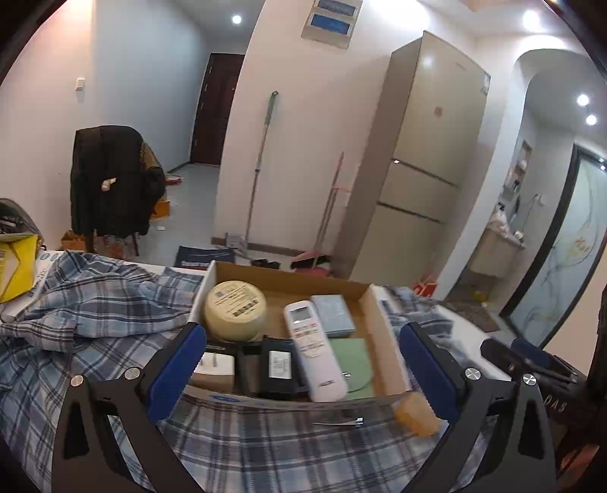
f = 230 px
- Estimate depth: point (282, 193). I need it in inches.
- 62.7 inches.
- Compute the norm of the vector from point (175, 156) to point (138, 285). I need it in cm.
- 374.0 centimetres.
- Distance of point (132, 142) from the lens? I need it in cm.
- 90.9 centimetres.
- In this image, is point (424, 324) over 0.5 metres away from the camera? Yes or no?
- No.
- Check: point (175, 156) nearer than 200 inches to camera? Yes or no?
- Yes.
